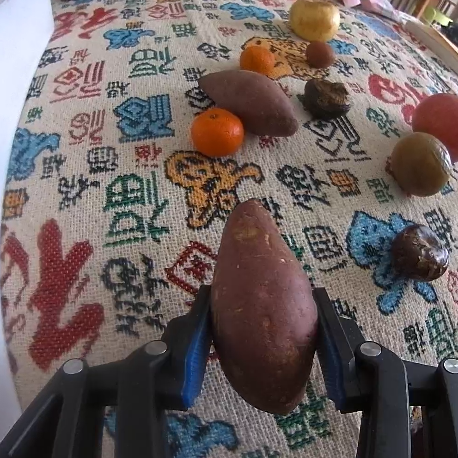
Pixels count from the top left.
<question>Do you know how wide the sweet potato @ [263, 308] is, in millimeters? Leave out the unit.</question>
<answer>38</answer>
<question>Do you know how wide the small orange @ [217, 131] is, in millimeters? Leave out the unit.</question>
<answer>34</answer>
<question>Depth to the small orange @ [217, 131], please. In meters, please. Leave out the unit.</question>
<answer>0.167</answer>
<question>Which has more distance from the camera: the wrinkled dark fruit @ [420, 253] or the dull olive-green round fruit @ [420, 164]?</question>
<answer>dull olive-green round fruit</answer>
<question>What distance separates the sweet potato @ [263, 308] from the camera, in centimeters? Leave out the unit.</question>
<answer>9.2</answer>
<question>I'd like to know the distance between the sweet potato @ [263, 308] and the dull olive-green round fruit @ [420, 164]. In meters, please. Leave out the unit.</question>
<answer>0.158</answer>
